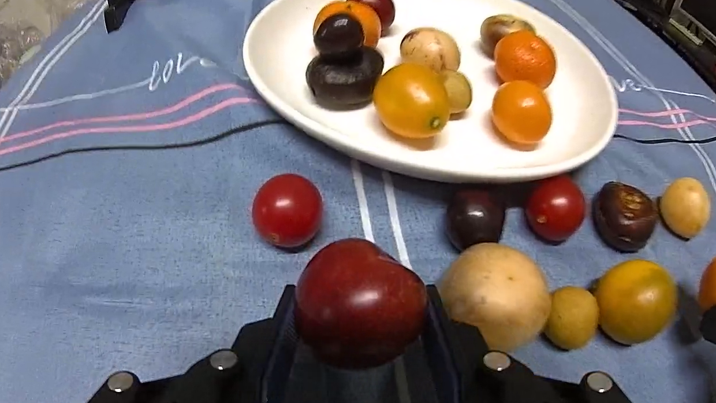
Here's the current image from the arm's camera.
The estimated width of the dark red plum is 3.8 cm.
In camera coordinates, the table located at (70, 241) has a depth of 14.5 cm.
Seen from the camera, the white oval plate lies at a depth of 15.9 cm.
